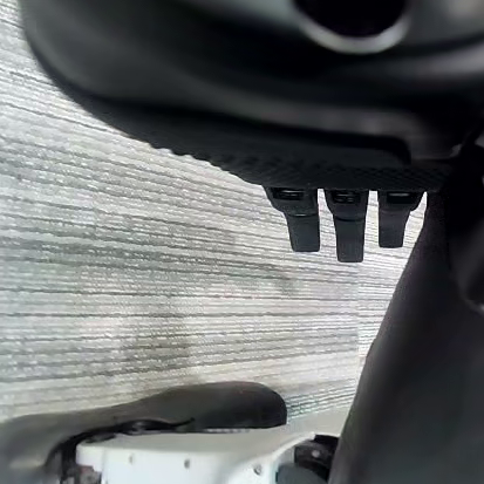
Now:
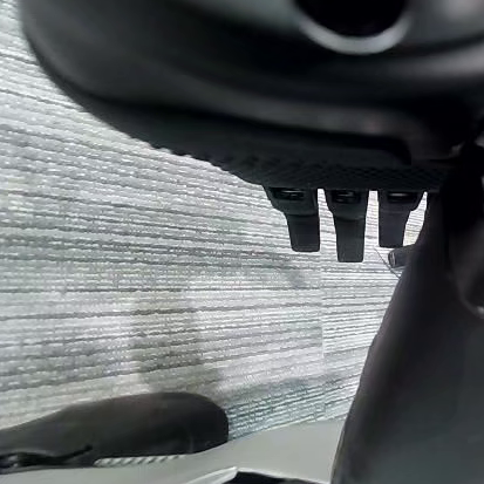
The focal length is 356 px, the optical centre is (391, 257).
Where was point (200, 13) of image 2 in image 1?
on the gripper
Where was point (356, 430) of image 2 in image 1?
on the gripper
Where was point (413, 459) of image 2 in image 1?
on the gripper
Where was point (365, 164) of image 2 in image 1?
on the gripper
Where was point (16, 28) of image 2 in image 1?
hidden
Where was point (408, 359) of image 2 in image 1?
on the gripper
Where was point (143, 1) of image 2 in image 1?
on the gripper
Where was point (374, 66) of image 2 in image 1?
on the gripper
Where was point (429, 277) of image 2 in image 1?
on the gripper
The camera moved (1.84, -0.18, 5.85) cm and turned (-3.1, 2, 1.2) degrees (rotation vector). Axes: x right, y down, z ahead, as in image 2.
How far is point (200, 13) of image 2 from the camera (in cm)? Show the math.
Same point in image 1: it moves with the camera, so can't triangulate
Depth: about 4.0 cm
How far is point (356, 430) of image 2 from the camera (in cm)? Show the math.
Same point in image 1: it moves with the camera, so can't triangulate
Depth: about 7.4 cm
